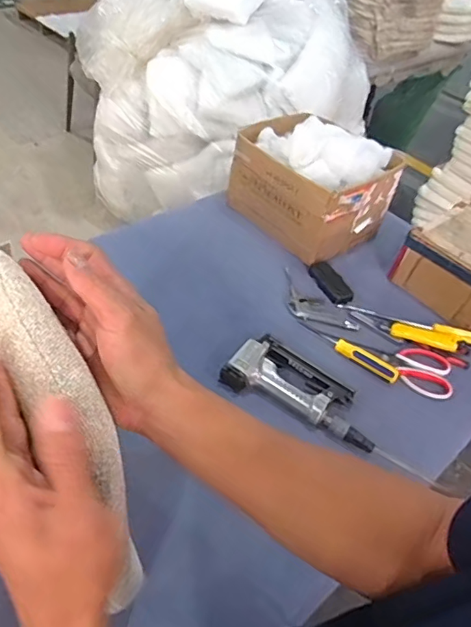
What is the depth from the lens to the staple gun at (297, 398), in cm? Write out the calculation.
Edge pixels: (219, 372), (374, 445)
Real span parallel to the image plane ≈ 28.7 cm
Span in the image = √((374 − 219)² + (445 − 372)²) = 171 px
Focal length ≈ 490 px
Depth = focal length × real span ÷ span in the image = 490 × 28.7 ÷ 171 = 82.2 cm
